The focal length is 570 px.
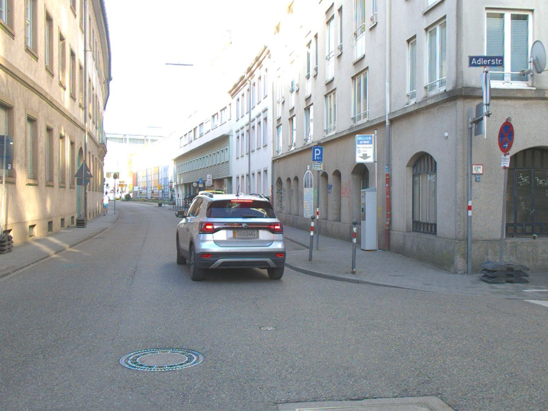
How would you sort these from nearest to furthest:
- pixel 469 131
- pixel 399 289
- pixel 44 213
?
pixel 399 289
pixel 469 131
pixel 44 213

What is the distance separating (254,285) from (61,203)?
17.4m

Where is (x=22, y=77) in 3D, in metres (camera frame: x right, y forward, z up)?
(-7.91, 17.78, 3.85)

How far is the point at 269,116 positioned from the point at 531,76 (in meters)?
22.8

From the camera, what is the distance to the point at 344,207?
64.6 ft

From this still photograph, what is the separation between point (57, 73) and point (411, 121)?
1606 cm

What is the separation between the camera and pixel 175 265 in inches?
485

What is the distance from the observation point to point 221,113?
175 feet

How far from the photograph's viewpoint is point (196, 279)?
33.8ft

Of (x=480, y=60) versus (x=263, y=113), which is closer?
(x=480, y=60)

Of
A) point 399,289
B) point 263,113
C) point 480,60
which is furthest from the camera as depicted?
point 263,113

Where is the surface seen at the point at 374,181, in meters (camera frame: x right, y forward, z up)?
(2.97, 16.68, 0.67)

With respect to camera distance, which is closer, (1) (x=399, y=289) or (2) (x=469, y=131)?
(1) (x=399, y=289)

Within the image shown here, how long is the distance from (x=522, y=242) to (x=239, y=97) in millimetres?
35181

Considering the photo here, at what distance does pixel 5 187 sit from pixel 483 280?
1289 centimetres

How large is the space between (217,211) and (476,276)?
5.20 metres

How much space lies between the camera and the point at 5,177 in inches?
632

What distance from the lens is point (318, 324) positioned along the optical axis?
21.7 ft

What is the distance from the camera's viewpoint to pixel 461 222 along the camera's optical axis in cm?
1180

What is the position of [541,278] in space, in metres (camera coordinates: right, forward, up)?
(5.09, 10.81, -1.33)

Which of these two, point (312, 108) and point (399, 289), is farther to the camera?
point (312, 108)

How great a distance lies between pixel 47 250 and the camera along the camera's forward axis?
15.9 m

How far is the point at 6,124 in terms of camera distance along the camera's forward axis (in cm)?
1696
